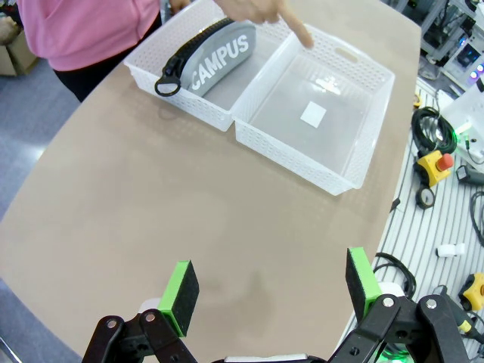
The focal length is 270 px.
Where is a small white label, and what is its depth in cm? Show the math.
Location: (313, 115)
Edge pixels: (304, 109), (322, 119)
Span in pixels = sqrt((322 - 304)^2 + (119 - 109)^2) = 21 px
Real span ≈ 3.7 cm
Distance from the camera = focal length * real span / span in pixels = 270 * 3.7 / 21 = 47.6 cm
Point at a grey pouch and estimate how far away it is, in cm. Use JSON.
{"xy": [210, 54], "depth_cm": 43.9}
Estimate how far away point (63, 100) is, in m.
1.448
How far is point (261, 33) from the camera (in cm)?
54.5
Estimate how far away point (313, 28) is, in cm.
47.7
